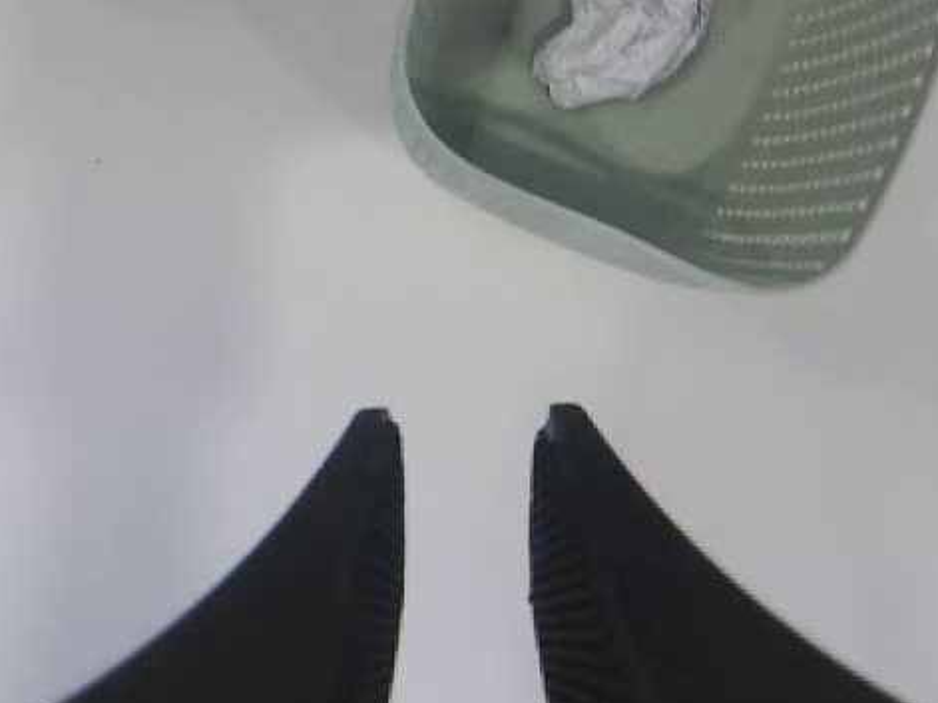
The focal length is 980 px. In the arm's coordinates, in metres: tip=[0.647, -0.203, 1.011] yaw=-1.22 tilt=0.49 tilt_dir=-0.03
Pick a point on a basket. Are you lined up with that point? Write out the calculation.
Basket: pixel (867, 132)
Going straight down, the gripper lands at: (327, 323)
Gap right in the picture ≈ 0.163 m
Gap up in the picture ≈ 0.061 m
Picture right, in the arm's axes = (cos(yaw), sin(yaw)) = (cos(-1.22), sin(-1.22)) = (0.344, -0.939)
Picture up, in the arm's axes = (-sin(yaw), cos(yaw)) = (0.939, 0.344)
Move = gap right × picture right + gap up × picture up = 0.163 × (0.344, -0.939) + 0.061 × (0.939, 0.344) = (0.113, -0.132) m
New position = tip + move = (0.647, -0.203) + (0.113, -0.132) = (0.760, -0.335) m
Length of the move = √(0.113² + (-0.132)²) = 0.174 m
Lined up (within 0.02 m)? 0.174 ≥ 0.02, so no
